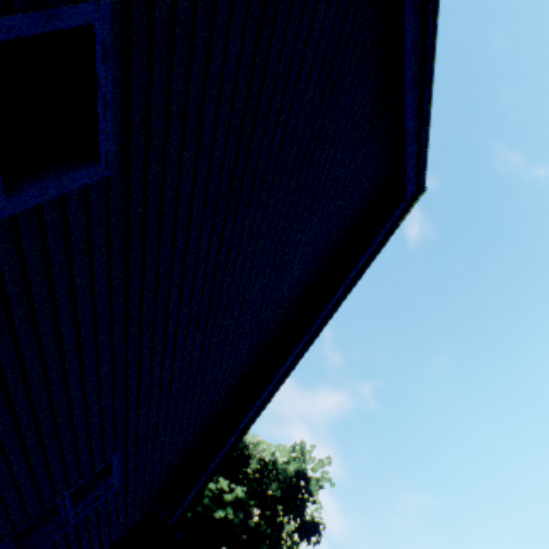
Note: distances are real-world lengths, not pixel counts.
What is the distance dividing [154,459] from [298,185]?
4411mm

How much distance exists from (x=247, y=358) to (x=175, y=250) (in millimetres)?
3602

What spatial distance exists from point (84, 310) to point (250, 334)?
353 cm

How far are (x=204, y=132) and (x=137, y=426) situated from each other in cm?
380

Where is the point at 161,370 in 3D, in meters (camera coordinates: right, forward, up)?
(-1.26, 6.17, -1.11)

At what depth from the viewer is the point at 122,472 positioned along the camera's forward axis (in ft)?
23.2

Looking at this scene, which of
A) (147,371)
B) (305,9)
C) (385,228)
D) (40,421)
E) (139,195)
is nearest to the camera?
(139,195)

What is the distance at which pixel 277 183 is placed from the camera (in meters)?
5.76

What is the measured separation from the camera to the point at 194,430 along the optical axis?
8.32 metres

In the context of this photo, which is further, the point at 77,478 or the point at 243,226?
the point at 77,478

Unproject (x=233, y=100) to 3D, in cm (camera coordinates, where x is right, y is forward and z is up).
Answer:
(-29, 444, 124)

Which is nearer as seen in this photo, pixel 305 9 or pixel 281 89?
pixel 305 9

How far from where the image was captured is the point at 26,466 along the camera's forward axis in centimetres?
509

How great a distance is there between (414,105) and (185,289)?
314 centimetres

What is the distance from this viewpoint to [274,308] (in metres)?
7.88

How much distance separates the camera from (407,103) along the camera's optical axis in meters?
6.03

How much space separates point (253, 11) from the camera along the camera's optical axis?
13.4 ft

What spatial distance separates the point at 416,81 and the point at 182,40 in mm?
2956

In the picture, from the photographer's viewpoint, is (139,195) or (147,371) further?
(147,371)

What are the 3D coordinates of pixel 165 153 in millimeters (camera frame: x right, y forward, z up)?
(-756, 4166, 803)

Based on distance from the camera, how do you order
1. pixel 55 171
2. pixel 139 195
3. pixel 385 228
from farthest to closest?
1. pixel 385 228
2. pixel 139 195
3. pixel 55 171

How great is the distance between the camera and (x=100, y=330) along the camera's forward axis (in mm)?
4781

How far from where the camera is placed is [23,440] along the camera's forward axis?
4.80 m
